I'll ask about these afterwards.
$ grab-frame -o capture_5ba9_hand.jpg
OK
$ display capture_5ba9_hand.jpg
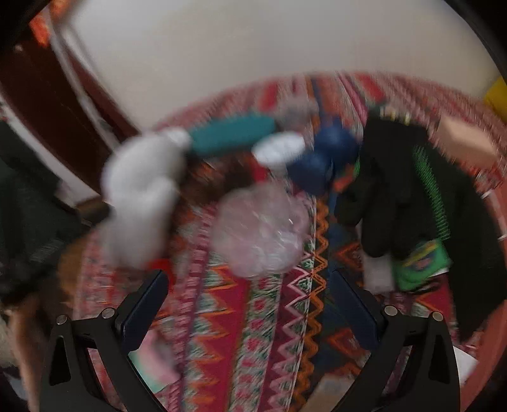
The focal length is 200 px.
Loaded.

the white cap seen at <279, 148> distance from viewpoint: 20 centimetres
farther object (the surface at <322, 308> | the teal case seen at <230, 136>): the teal case seen at <230, 136>
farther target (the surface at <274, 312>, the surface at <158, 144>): the surface at <158, 144>
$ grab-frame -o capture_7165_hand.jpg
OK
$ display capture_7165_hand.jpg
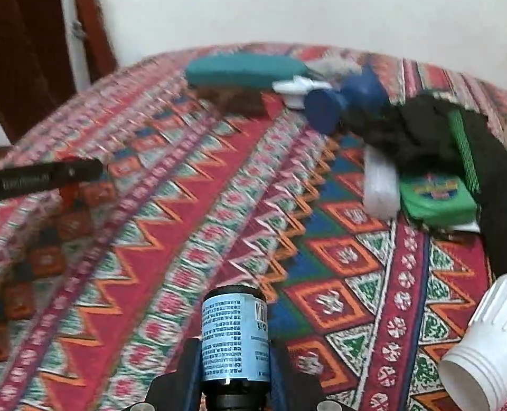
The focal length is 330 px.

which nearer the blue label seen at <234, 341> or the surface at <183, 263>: the blue label seen at <234, 341>
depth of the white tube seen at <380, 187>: 22 centimetres
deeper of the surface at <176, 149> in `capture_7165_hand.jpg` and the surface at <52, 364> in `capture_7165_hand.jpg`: the surface at <176, 149> in `capture_7165_hand.jpg`
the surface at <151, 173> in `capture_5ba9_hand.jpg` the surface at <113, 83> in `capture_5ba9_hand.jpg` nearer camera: the surface at <151, 173> in `capture_5ba9_hand.jpg`
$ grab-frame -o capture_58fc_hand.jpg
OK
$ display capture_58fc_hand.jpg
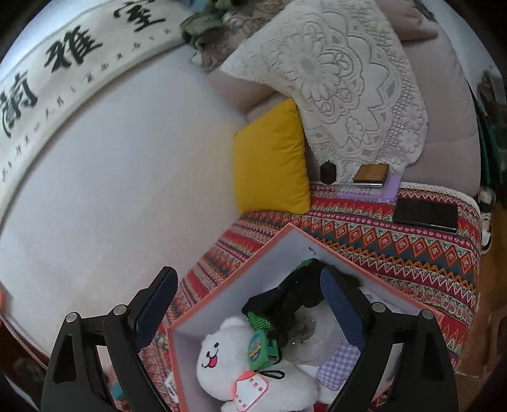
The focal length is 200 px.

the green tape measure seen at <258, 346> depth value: 23 centimetres
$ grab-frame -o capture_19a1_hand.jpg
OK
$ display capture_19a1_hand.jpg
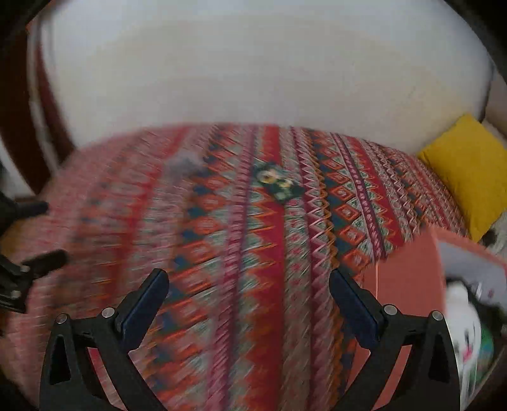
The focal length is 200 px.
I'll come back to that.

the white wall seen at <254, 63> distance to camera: 36 centimetres
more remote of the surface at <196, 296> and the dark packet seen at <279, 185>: the dark packet seen at <279, 185>
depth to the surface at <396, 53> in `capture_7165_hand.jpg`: 56 centimetres
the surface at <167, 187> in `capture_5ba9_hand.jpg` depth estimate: 22 centimetres
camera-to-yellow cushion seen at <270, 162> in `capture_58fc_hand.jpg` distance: 67 centimetres
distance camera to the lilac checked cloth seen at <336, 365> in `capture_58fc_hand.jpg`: 18 centimetres
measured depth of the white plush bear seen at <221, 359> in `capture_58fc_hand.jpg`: 24 centimetres
